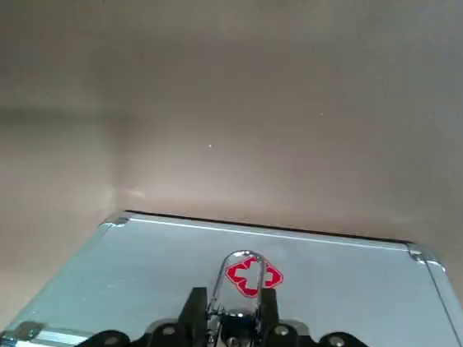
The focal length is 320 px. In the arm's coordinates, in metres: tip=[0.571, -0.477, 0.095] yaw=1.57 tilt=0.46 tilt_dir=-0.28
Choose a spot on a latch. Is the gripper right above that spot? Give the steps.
Latch: pixel (231, 344)
Going straight down, the gripper lands at: (234, 305)
Error right in the picture ≈ 0.003 m
Error up in the picture ≈ -0.002 m
Picture right, in the arm's axes = (cos(yaw), sin(yaw)) = (cos(1.57), sin(1.57)) = (0.001, 1.000)
Picture up, in the arm's axes = (-sin(yaw), cos(yaw)) = (-1.000, 0.001)
Move = error right × picture right + error up × picture up = 0.003 × (0.001, 1.000) + (-0.002) × (-1.000, 0.001) = (0.002, 0.003) m
Target = tip + move = (0.571, -0.477) + (0.002, 0.003) = (0.573, -0.474) m
Distance to move = √(0.002² + 0.003²) = 0.004 m
Lined up (within 0.02 m)? 0.004 < 0.02, so yes
